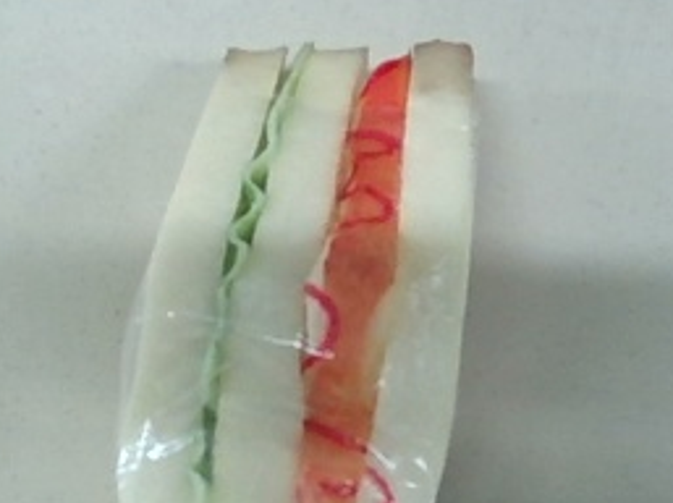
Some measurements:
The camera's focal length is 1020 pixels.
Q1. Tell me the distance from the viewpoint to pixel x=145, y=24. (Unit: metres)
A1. Around 0.206 m.

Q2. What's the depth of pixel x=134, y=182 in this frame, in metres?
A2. Around 0.211 m.

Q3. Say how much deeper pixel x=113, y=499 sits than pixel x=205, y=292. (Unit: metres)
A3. Around 0.078 m.

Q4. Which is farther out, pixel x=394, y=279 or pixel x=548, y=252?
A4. Pixel x=548, y=252.

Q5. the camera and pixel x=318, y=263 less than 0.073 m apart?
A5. Nope.

